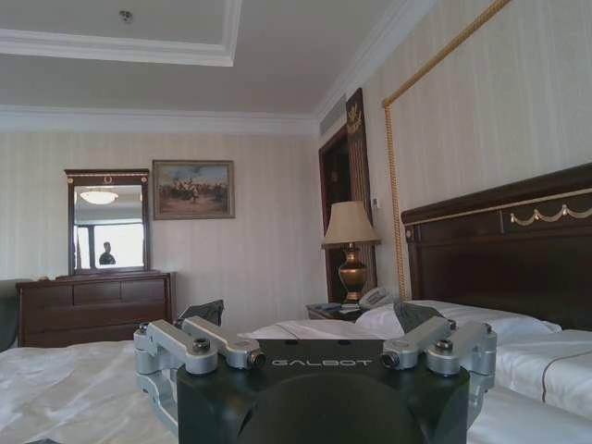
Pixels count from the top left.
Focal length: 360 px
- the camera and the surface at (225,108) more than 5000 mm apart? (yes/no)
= no
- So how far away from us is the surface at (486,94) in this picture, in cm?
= 161.2
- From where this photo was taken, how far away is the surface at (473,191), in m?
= 1.710
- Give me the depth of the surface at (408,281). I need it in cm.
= 227.0
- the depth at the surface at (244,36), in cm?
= 251.8
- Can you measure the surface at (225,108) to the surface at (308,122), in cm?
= 91.8
